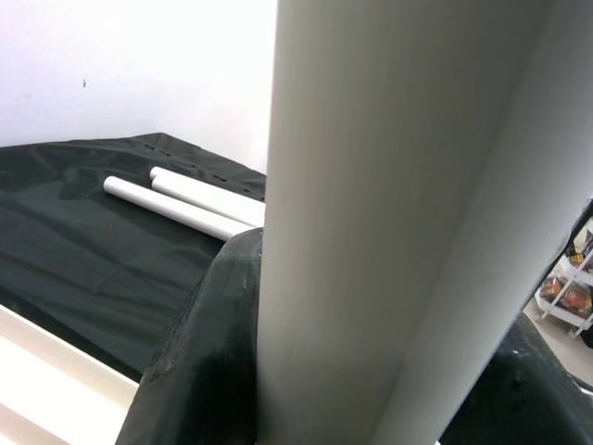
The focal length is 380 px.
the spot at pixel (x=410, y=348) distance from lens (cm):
5.8
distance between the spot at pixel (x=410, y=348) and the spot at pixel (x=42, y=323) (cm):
36.9
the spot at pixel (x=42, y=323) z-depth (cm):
32.8
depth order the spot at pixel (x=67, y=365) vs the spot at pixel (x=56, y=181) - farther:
spot at pixel (x=56, y=181)
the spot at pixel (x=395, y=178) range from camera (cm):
4.7
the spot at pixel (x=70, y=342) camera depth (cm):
31.8
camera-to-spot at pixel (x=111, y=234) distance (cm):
48.5
